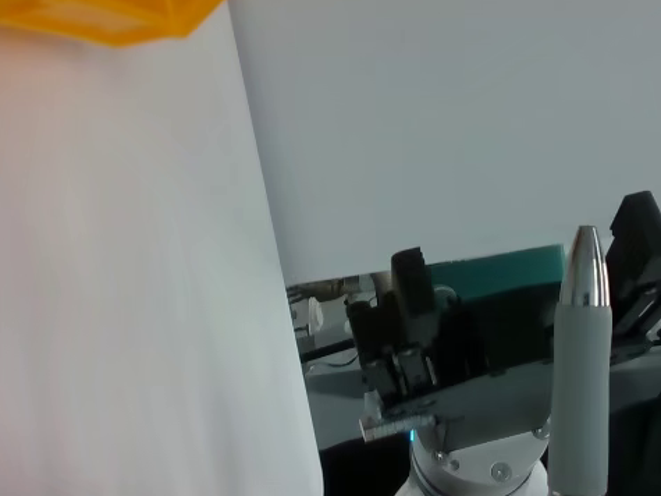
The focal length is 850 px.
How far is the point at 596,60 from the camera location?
70.8cm

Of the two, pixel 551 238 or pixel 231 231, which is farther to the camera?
pixel 551 238

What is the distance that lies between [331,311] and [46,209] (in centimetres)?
203.4

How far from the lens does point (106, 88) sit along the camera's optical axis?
50.0 centimetres

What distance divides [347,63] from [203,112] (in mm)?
167

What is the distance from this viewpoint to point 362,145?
2.510 feet

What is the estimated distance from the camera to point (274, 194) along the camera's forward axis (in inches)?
31.09

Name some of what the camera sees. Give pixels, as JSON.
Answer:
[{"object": "pen", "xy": [578, 414]}]

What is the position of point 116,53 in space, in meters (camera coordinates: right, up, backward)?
(-0.128, 0.116, -0.521)

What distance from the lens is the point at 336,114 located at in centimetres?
76.5

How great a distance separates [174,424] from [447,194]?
35.3 cm

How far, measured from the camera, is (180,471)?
50.5cm

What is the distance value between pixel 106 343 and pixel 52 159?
0.319ft

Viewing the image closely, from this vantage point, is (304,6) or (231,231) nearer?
(231,231)

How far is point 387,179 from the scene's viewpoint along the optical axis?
2.511 feet

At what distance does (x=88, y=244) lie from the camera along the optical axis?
0.45 m

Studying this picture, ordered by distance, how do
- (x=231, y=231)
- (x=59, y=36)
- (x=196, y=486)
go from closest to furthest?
(x=59, y=36)
(x=196, y=486)
(x=231, y=231)

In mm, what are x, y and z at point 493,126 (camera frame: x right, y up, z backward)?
(142, 106, -737)
